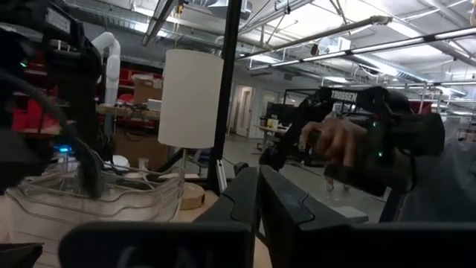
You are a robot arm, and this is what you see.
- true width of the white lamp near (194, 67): 14 centimeters.
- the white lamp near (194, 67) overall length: 24 centimeters.
